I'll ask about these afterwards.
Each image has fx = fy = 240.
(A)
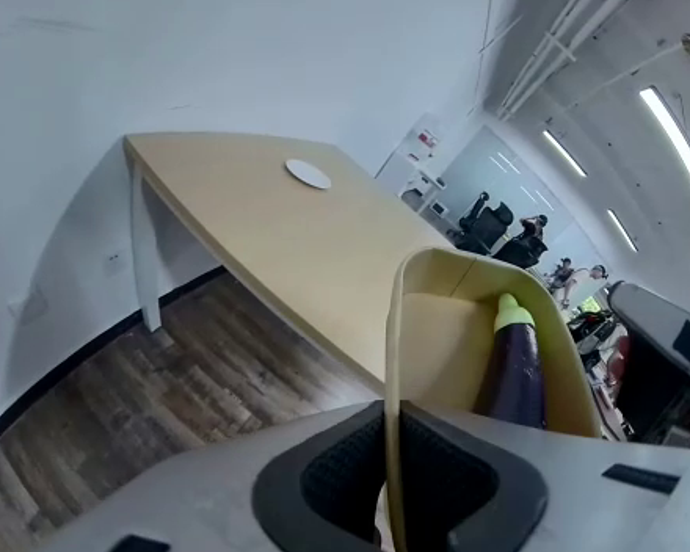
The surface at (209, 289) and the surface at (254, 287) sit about 0.899 m from each other.
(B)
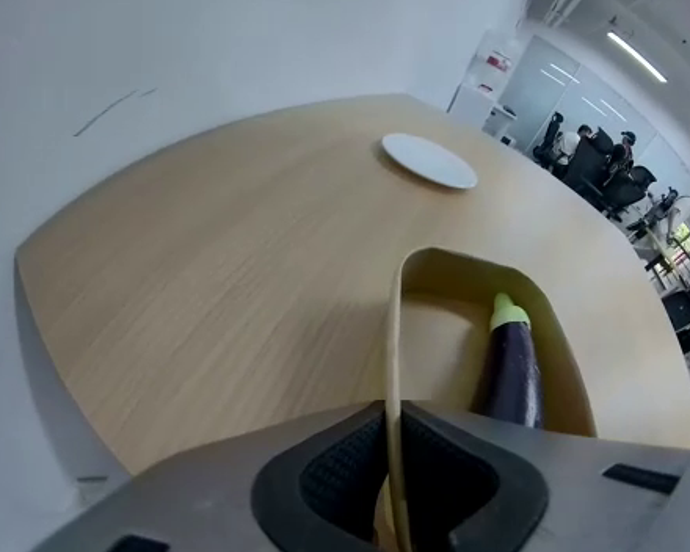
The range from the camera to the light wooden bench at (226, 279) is 0.149 m.
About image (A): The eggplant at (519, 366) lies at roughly 0.120 m from the camera.
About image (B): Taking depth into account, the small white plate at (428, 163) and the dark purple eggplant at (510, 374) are 0.301 m apart.
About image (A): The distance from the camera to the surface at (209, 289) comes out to 1.094 m.
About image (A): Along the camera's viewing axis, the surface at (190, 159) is 0.456 m out.
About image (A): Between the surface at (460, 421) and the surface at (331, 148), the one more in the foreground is the surface at (460, 421).
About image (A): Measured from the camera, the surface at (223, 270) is 1.176 m away.
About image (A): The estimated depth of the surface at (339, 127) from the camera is 1.069 m.
